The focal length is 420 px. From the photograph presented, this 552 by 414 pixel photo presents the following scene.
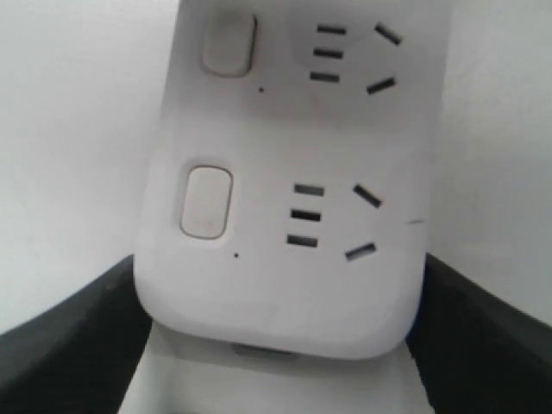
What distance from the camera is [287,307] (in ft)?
0.314

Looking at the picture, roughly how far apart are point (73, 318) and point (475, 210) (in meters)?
0.112

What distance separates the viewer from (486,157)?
132mm

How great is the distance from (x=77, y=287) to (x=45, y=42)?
0.080m

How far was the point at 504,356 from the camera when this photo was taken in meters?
0.079

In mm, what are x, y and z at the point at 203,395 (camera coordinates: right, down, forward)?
(-20, 60, 124)

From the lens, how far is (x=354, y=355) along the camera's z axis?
9.5 centimetres

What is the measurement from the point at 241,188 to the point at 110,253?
5.6 centimetres

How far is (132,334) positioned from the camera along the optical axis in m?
0.106

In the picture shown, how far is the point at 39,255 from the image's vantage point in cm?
13.1

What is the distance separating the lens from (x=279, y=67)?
0.344ft

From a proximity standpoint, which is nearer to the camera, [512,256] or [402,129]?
[402,129]

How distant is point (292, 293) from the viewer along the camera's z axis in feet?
0.315

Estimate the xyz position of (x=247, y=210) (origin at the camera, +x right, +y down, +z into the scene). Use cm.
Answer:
(-0.6, 0.5, 9.9)

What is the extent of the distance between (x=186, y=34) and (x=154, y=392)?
101mm

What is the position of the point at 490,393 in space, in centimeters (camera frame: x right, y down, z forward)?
(4.2, 4.0, 8.3)

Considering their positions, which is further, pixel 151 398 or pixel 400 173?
pixel 151 398

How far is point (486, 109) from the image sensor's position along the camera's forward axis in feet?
0.438

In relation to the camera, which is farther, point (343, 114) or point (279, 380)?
point (279, 380)

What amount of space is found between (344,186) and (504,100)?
2.79 inches

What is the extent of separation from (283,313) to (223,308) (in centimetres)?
1.4
